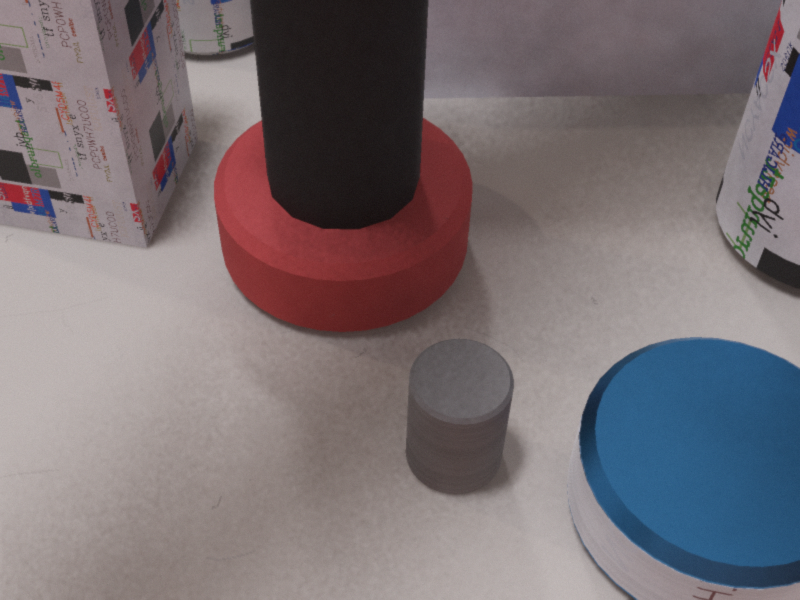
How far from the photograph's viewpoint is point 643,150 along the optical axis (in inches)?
17.85

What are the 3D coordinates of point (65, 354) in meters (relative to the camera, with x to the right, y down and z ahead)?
(-0.115, 0.019, 0.381)

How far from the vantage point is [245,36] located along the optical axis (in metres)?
0.479

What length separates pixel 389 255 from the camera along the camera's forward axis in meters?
0.367

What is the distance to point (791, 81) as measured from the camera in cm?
35.4

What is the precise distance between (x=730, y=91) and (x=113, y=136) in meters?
0.262

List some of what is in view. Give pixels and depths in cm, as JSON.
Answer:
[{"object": "cylinder", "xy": [457, 415], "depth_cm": 31.8}]

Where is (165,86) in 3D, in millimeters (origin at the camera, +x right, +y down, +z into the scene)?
(-85, -77, 404)

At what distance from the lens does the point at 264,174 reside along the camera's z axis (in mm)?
390

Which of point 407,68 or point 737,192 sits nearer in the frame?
point 407,68

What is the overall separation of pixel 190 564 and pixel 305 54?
0.154 meters

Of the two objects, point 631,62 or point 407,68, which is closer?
point 407,68

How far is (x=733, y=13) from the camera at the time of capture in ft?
1.462

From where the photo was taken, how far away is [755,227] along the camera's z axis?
0.396 meters

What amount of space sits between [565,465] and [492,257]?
9.1 cm

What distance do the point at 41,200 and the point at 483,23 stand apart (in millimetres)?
183

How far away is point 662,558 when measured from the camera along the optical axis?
0.303 meters

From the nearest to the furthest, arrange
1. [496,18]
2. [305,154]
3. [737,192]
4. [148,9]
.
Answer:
[305,154] < [148,9] < [737,192] < [496,18]
